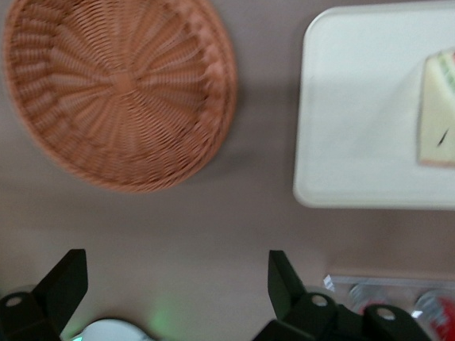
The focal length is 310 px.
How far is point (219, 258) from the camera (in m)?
0.529
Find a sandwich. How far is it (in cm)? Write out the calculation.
Position in the image: (438, 112)
Endpoints: (436, 54), (436, 166)
Apparent size = 166 − 54 = 112 px
True size ≈ 15.0 cm
Depth = focal length × true size ÷ apparent size = 310 × 15.0 ÷ 112 = 41.5 cm
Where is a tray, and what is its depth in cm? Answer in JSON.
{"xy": [360, 119], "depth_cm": 40.6}
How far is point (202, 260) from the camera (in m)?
0.535
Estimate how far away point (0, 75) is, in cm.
44.3
